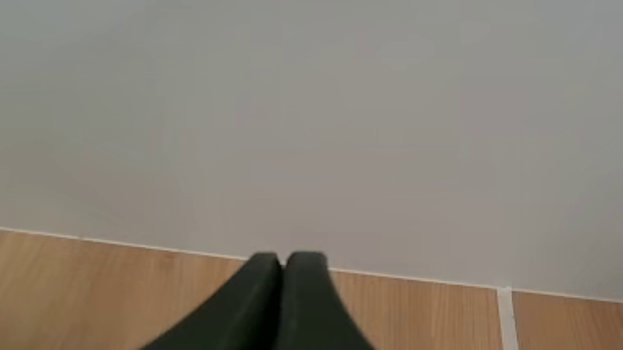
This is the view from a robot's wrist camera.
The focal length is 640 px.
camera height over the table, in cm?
42.9
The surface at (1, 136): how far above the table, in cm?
11.2
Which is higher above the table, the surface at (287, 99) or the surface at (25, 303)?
surface at (287, 99)
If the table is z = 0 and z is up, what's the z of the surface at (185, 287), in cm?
0.0
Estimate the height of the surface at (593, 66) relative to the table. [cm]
23.0
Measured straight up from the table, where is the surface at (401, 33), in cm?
23.7
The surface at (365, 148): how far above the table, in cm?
14.2
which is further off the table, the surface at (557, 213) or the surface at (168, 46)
surface at (168, 46)
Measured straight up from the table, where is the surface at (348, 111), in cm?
17.4
